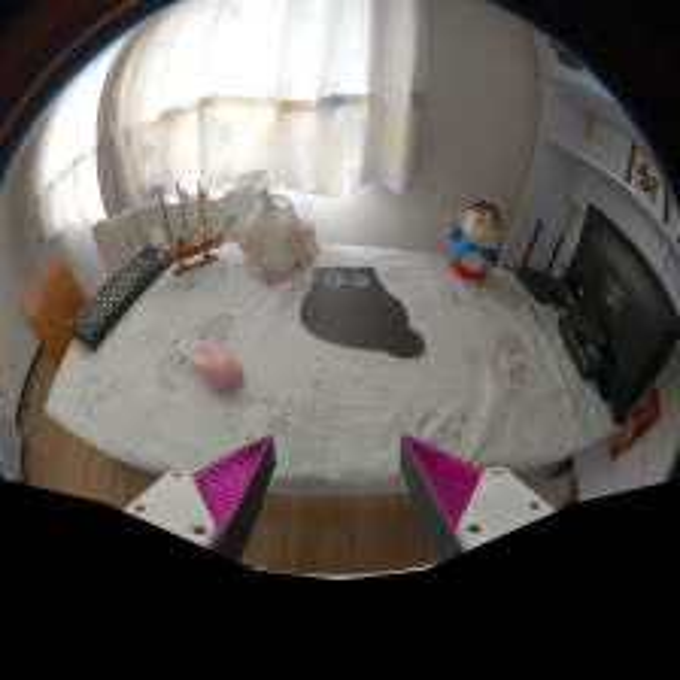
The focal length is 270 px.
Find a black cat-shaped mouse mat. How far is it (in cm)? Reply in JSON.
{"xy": [359, 308], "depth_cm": 54.8}
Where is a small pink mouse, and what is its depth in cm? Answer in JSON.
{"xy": [217, 365], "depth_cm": 38.4}
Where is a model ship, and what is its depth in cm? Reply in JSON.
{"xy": [192, 250], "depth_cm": 55.3}
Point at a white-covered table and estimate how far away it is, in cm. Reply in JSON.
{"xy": [365, 396], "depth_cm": 41.7}
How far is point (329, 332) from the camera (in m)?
0.50
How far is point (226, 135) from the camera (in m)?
0.57
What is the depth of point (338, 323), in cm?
51.3
